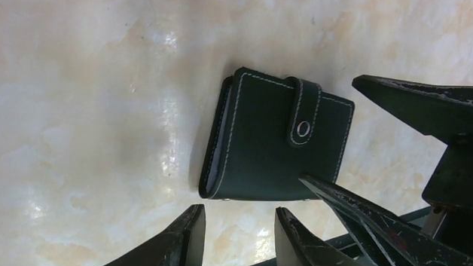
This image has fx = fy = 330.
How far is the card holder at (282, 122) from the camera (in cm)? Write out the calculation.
Physical span ≈ 7.7 cm
Edges: (263, 199), (292, 77)
Span in the image = √((292 − 263)² + (199 − 77)²) = 125 px
Distance = focal length × physical span / span in the image = 330 × 7.7 / 125 = 20.3 cm
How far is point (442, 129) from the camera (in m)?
0.189
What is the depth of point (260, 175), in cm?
20.0
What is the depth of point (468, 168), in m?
0.186
